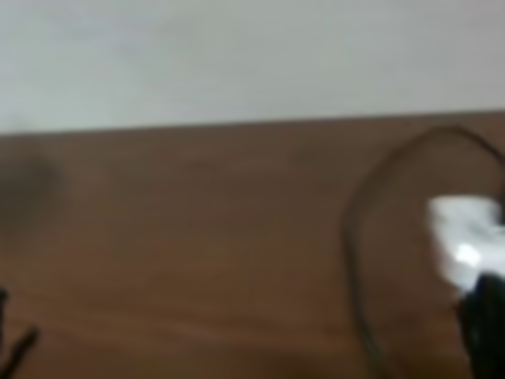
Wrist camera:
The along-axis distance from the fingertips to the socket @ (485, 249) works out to 197 millimeters.
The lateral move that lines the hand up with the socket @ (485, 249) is 183 millimeters to the right.
